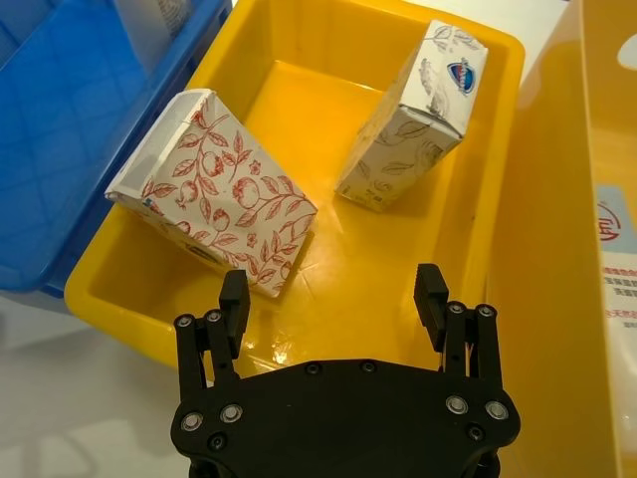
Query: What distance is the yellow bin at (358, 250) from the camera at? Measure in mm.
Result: Maybe 263 mm.
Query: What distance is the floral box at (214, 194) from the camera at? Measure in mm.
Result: Maybe 186 mm.
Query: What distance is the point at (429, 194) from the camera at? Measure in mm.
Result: Maybe 281 mm.
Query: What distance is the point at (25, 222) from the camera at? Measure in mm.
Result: Maybe 259 mm.
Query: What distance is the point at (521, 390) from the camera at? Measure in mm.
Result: Maybe 184 mm.
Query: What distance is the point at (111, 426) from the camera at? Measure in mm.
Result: Maybe 220 mm.
